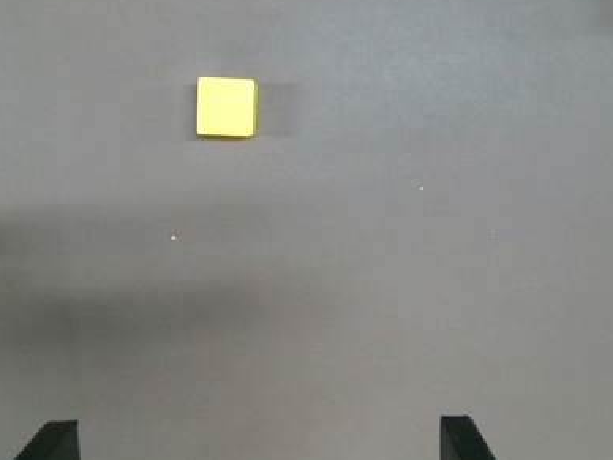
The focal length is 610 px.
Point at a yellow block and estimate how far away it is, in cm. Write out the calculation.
Location: (228, 100)
Opposite edges: (198, 106), (256, 106)
Size in the image = 256 − 198 = 58 px
Physical size ≈ 5.1 cm
Depth = focal length × physical size / size in the image = 610 × 5.1 / 58 = 53.6 cm
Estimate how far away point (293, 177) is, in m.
0.593
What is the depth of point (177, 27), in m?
0.575
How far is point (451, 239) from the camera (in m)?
0.599
